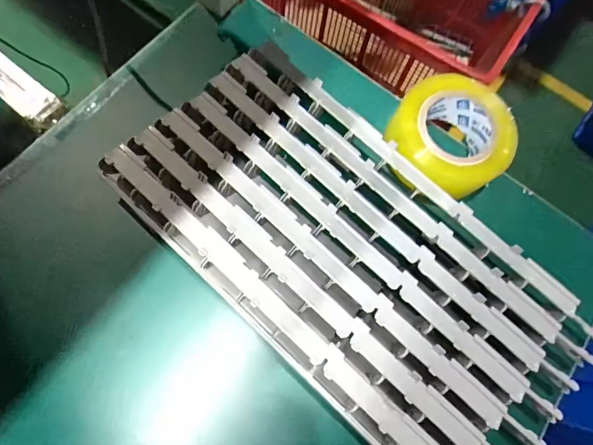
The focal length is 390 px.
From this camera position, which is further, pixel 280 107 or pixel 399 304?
pixel 280 107

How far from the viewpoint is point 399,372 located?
1.151ft

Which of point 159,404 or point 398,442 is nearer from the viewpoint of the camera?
point 398,442

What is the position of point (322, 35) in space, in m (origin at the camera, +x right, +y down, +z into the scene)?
(0.075, -0.541, 1.133)

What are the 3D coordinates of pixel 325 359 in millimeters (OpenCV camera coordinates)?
(25, 119, 343)

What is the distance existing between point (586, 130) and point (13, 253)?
73.41 inches

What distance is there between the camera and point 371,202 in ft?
1.287

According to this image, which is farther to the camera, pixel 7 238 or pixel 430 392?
pixel 7 238

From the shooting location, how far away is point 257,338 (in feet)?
1.323

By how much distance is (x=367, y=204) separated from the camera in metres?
0.391

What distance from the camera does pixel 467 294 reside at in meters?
0.375

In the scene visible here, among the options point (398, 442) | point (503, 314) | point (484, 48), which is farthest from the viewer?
point (484, 48)

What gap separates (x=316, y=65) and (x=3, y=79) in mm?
368

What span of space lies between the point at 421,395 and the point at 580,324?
19.5cm

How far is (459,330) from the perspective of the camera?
363 mm

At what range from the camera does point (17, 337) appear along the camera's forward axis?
1.216 feet

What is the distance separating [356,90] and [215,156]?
223mm

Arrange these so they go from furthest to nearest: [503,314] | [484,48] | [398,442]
[484,48]
[503,314]
[398,442]

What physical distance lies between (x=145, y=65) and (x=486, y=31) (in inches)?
52.60

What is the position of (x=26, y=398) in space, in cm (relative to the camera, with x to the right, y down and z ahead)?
(-25.0, 16.3, 36.0)

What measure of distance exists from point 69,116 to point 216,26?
20.6 centimetres

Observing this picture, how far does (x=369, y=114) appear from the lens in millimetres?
501

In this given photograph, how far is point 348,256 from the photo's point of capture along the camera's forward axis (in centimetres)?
37.5
